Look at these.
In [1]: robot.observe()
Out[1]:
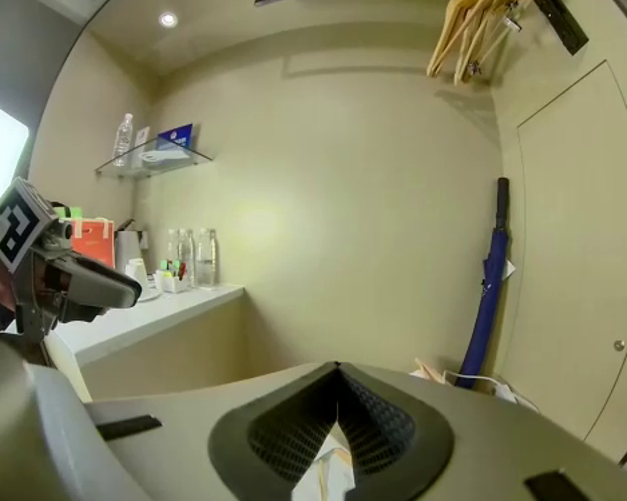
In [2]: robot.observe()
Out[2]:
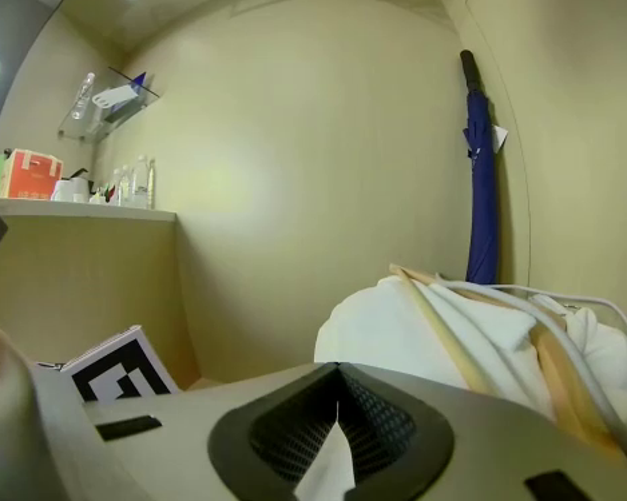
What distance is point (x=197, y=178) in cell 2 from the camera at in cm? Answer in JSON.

{"answer_cm": 56}

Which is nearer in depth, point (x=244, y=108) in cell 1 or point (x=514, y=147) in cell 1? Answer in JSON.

{"answer": "point (x=514, y=147) in cell 1"}

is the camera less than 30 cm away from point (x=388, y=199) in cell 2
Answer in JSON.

{"answer": false}

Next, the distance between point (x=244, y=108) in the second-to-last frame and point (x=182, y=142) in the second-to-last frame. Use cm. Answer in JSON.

{"answer_cm": 29}

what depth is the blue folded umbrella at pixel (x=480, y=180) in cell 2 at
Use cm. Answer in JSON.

{"answer_cm": 32}

